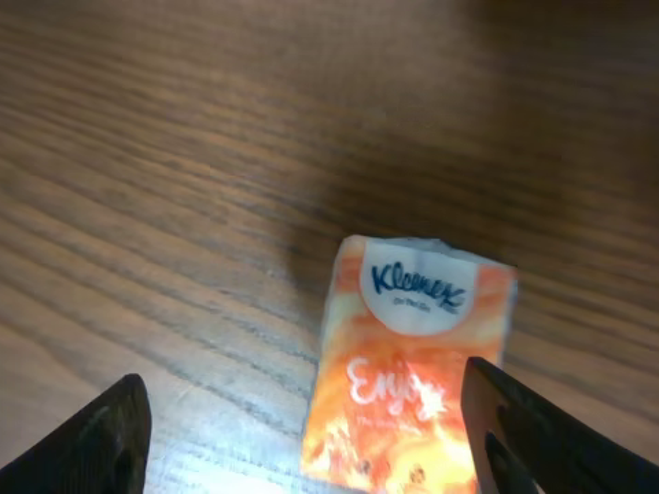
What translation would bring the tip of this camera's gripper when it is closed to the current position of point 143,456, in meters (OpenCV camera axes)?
(-0.028, 0.007, -0.010)

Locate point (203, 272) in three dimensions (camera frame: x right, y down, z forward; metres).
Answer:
(-0.047, 0.010, 0.164)

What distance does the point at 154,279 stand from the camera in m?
0.165

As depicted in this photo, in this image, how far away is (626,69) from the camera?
0.526ft

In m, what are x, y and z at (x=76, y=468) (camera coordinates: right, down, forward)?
(-0.035, 0.031, 0.059)

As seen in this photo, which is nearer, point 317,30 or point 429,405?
point 429,405

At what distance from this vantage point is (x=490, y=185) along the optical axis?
161 millimetres

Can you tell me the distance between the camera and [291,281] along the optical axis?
163 millimetres

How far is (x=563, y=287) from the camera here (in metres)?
0.158

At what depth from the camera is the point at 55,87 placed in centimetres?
17.0

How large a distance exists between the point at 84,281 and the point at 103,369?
35mm

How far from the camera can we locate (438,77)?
16.3 centimetres

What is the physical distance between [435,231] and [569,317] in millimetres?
53

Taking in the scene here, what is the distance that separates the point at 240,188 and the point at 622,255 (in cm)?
13.4

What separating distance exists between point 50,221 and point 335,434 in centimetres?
13.6

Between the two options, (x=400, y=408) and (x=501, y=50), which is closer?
(x=400, y=408)

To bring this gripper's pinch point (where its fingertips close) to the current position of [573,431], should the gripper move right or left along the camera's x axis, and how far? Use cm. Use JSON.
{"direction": "right", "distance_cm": 4.2}

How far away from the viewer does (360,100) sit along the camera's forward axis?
0.164 metres

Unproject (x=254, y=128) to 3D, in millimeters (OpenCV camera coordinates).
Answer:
(-28, -45, 166)

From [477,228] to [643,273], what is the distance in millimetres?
56

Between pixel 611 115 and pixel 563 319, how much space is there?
0.072 metres

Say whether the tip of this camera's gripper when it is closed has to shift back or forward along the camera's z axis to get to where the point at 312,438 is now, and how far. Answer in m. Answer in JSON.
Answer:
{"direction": "forward", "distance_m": 0.037}

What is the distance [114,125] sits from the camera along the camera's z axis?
0.169 m

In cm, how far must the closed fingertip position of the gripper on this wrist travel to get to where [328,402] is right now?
3.9

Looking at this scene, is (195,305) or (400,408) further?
(195,305)
